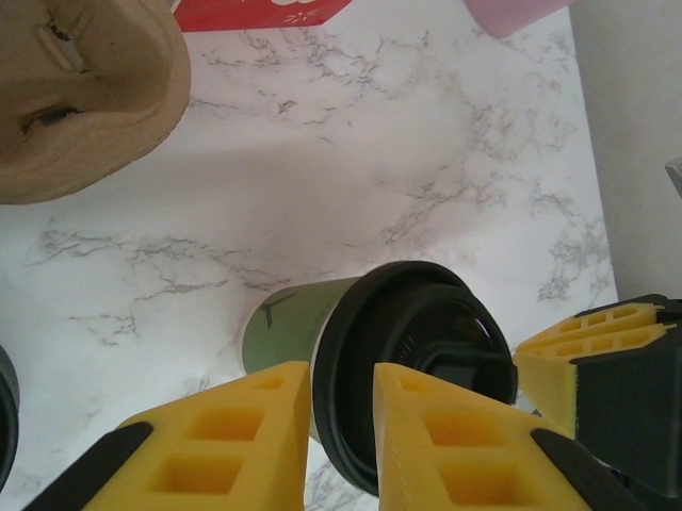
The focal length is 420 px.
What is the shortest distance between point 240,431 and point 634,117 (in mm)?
629

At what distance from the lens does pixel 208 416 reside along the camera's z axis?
0.070m

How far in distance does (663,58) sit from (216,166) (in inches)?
21.60

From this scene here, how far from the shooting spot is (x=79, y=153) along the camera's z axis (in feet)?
0.462

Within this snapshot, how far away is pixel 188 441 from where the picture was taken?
61 millimetres

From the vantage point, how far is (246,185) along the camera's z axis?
0.237 m

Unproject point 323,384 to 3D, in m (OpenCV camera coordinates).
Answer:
(-0.005, 0.042, 0.132)

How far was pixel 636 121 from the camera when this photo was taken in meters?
0.521

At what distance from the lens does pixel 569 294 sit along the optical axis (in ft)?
1.493

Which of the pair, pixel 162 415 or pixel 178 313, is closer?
pixel 162 415

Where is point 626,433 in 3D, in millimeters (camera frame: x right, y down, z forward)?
(107, 68, 155)

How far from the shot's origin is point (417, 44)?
32.7cm

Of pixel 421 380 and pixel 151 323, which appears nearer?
pixel 421 380

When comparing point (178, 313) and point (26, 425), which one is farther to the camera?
point (178, 313)

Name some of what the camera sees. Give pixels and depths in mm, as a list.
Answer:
- coffee [368,346]: 134 mm
- carrier [75,96]: 175 mm

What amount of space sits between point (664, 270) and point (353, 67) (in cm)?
51.2

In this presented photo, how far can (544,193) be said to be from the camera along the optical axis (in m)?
0.432
